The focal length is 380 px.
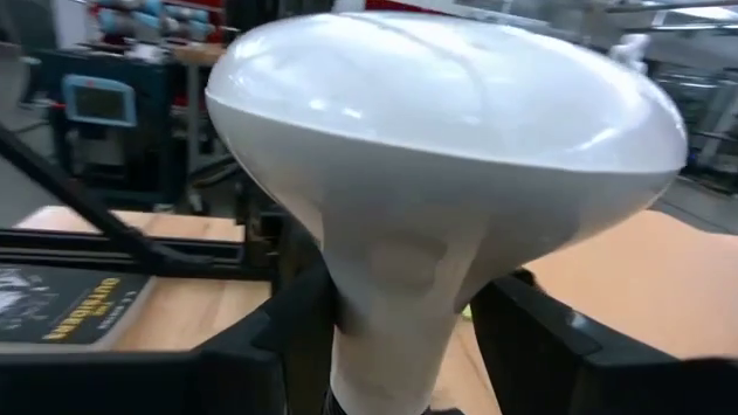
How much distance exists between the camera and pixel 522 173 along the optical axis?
61mm

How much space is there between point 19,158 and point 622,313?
0.825 m

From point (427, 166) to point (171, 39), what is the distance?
104.57 inches

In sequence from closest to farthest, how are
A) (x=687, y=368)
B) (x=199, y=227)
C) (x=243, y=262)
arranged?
(x=687, y=368)
(x=243, y=262)
(x=199, y=227)

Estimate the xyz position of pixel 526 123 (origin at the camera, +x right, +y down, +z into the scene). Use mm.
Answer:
(26, -14, 61)

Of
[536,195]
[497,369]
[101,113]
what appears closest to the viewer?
[536,195]

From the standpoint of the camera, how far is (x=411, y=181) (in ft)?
0.207

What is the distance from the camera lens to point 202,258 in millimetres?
515

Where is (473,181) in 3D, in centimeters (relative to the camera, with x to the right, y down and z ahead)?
(1.7, -0.4, 6.2)

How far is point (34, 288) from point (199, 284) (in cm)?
17.0

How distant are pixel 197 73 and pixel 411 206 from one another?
2.394m

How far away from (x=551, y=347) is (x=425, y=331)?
0.031m

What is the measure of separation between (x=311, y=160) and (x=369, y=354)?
0.056 m

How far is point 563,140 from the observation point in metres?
0.061

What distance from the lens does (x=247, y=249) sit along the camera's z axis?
532mm

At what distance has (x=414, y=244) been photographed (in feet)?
0.237

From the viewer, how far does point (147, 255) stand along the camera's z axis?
483 mm

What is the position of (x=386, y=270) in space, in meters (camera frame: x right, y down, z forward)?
(0.004, 0.013, 0.079)

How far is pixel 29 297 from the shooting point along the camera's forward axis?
1.331 ft

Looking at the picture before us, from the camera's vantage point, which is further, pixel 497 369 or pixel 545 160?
pixel 497 369

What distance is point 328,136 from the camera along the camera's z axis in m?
0.062

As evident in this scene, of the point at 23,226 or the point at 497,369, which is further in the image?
the point at 23,226
